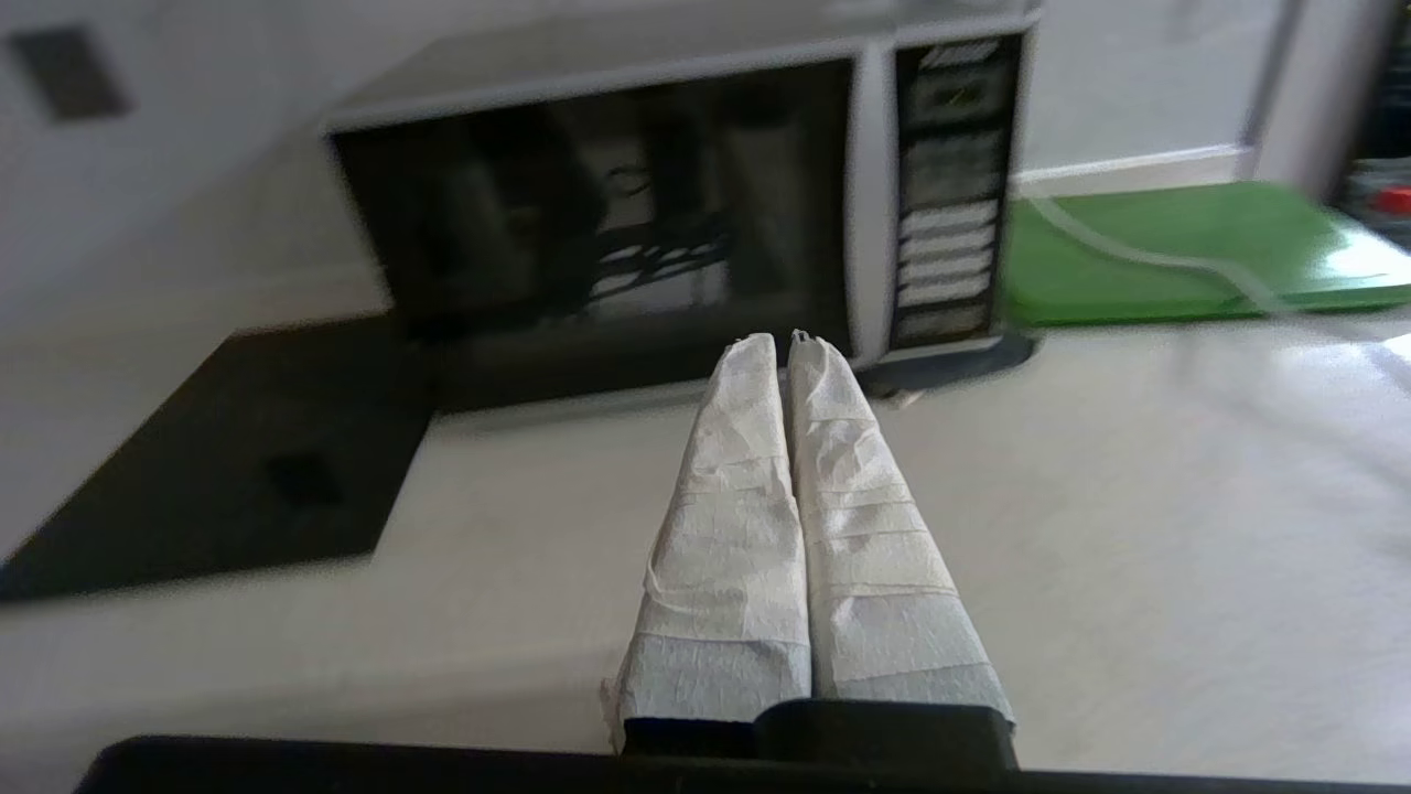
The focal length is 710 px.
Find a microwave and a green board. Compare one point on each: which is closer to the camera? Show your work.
Microwave: at (664, 178), depth ≈ 50.6 cm
Green board: at (1325, 263), depth ≈ 64.0 cm
Compare the depths: 50.6 < 64.0
Closer: microwave
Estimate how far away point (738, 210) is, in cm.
52.5
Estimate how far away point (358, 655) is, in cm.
46.9
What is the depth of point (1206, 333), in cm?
61.4
